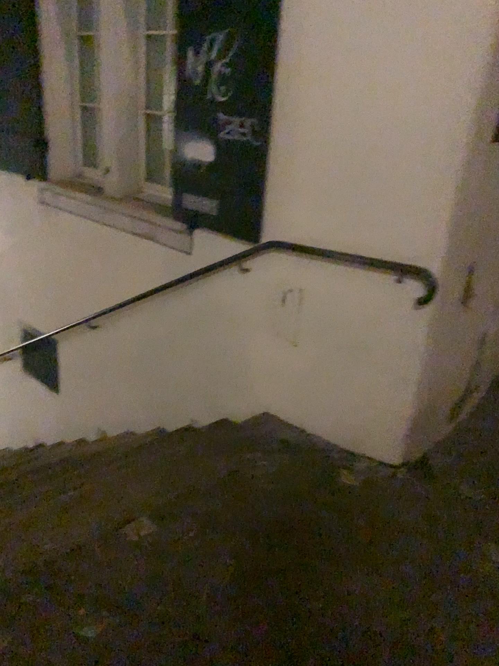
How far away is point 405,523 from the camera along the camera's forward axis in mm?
2018

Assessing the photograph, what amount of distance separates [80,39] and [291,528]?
3.25 m

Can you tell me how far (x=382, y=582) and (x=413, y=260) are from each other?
1140 millimetres

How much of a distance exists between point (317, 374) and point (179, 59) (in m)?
1.66

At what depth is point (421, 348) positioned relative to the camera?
2.16 m

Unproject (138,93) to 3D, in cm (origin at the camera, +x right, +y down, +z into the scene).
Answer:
(-65, -136, 324)

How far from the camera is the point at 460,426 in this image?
102 inches

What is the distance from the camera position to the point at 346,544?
74.9 inches

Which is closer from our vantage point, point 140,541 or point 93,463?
point 140,541

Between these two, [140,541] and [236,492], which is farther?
[236,492]

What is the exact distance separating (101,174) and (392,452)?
8.70 feet

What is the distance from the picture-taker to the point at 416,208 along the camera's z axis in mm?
2047

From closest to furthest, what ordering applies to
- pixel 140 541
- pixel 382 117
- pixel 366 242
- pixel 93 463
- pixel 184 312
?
pixel 140 541 < pixel 382 117 < pixel 366 242 < pixel 93 463 < pixel 184 312

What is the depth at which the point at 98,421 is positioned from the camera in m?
4.12

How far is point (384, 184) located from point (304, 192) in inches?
15.6

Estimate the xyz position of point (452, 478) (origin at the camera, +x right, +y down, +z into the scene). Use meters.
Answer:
(0.84, 0.63, 2.27)

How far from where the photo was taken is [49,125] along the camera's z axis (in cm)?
363

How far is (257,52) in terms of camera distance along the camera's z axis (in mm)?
2352

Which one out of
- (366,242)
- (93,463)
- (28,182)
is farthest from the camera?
(28,182)

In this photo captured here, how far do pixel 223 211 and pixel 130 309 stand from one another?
1175 mm

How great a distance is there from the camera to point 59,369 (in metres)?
4.45

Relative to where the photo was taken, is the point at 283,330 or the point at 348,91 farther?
the point at 283,330

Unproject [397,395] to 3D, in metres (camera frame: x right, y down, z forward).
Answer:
(0.62, 0.29, 2.28)
